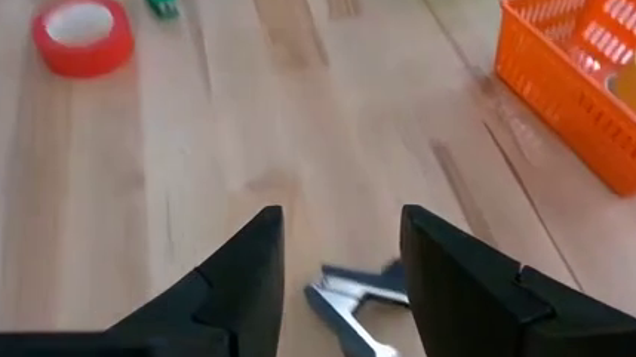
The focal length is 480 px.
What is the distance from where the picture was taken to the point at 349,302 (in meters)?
0.231

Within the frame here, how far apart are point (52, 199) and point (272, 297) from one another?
227 millimetres

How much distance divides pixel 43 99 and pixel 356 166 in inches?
8.04

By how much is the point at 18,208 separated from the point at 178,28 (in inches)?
6.63

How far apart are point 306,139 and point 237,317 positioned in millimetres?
245

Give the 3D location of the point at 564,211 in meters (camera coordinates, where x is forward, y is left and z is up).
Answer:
(0.290, -0.145, -0.019)

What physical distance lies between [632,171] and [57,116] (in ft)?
1.135

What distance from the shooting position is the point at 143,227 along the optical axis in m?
0.261

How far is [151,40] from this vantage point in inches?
13.51

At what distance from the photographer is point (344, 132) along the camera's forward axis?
0.310 meters

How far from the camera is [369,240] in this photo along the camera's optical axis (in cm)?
26.9

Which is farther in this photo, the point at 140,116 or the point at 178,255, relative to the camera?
the point at 140,116

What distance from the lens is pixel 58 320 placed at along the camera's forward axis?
0.230 metres

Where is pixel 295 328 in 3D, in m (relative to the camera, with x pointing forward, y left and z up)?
(0.239, 0.011, -0.072)

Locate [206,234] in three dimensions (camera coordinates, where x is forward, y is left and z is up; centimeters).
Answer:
(26.2, 6.0, -3.0)

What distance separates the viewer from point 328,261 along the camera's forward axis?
25.9 cm

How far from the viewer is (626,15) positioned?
34.5cm

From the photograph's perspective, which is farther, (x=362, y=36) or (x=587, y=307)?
(x=362, y=36)

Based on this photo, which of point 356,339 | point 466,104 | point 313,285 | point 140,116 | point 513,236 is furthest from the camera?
point 466,104

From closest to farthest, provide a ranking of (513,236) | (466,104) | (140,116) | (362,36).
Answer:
1. (513,236)
2. (140,116)
3. (466,104)
4. (362,36)

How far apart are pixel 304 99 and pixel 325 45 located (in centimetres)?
5.9

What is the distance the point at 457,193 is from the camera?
29.1 cm

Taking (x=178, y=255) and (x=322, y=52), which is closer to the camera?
(x=178, y=255)
